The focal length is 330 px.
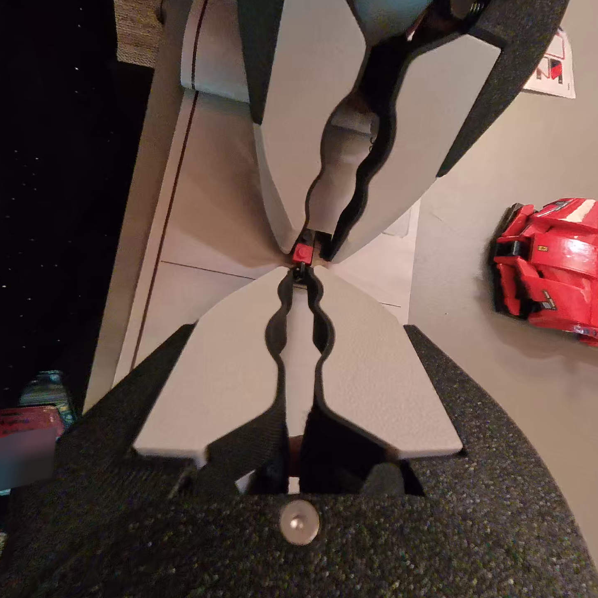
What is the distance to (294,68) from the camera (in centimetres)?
10.0

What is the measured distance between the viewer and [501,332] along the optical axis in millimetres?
175

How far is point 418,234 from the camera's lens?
0.174 m

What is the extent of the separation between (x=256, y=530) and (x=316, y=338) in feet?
0.206

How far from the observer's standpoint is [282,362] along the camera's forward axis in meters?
0.151

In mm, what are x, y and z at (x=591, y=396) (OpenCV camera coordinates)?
(159, 53, 179)

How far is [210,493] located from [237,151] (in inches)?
5.79

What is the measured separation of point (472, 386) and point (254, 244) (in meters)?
0.110

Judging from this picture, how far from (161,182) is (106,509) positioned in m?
0.135

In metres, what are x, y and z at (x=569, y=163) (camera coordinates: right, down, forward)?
(0.166, -0.083, 0.200)

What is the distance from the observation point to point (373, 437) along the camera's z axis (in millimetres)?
66

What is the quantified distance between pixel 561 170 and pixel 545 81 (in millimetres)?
59

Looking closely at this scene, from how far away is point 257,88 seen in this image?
10.2 centimetres

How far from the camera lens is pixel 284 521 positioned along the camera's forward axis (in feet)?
0.169

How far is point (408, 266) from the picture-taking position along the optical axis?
169 mm

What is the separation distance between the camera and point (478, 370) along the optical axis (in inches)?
6.67

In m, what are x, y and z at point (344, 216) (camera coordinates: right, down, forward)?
(0.019, -0.035, 0.140)
